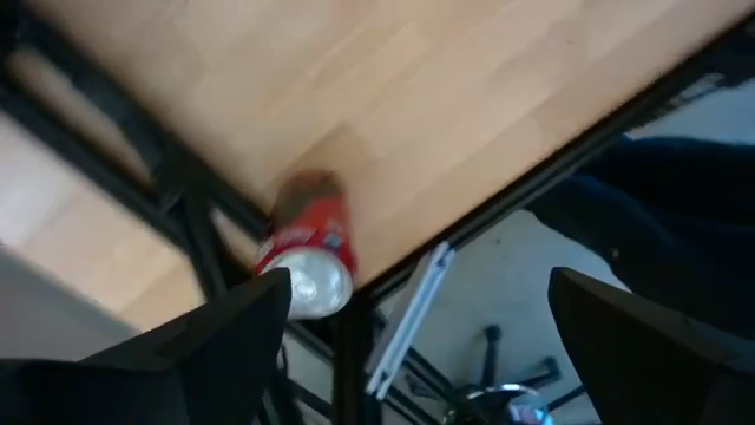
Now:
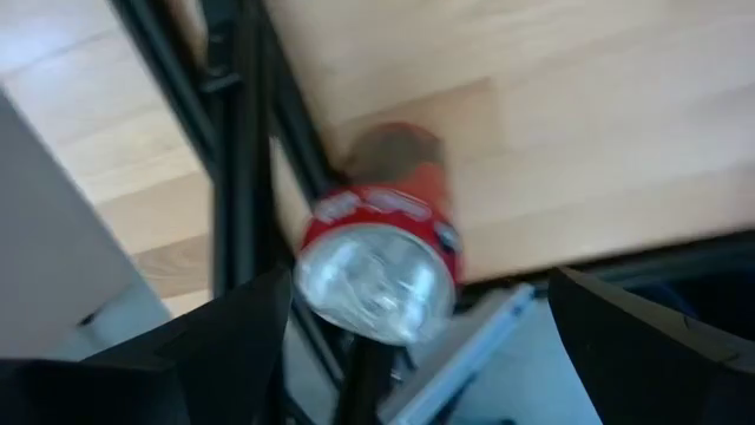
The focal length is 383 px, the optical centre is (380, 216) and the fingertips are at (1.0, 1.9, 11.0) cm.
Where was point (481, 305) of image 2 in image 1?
[417, 269]
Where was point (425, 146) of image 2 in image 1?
[317, 186]
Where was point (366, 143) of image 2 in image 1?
[282, 195]
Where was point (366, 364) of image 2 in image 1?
[344, 336]
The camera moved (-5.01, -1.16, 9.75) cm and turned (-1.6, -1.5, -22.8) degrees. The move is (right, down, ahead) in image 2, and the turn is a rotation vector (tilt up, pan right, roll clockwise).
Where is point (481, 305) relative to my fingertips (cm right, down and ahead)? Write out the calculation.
In image 1: (417, 269)
Lens distortion: small
With the camera's turn undone = (417, 269) rotated by (1.6, 1.5, 22.8) degrees = (405, 271)
Disparity in x = 405 - 481 = -76 px
Pixels from centre = 405 - 380 = 25 px
Depth = (focal length * move right - pixels from centre * move ahead) / disparity = (383 * (-5.01) - 25 * 9.75) / (-76) = (-1918.83 - 243.75) / (-76) = -2162.58 / (-76) = 28.5 cm
Right of the camera = (x - centre x) * depth / focal length = (481 - 380) * 28.5 / 383 = 7.5 cm
Down from the camera = (y - centre y) * depth / focal length = (305 - 216) * 28.5 / 383 = 6.6 cm
Offset = (right, down, depth) - fingertips = (7.5, 6.6, 28.5) - (1.0, 1.9, 11.0) = (6.5, 4.7, 17.5) cm
If I closed now, would that point be between the fingertips? no
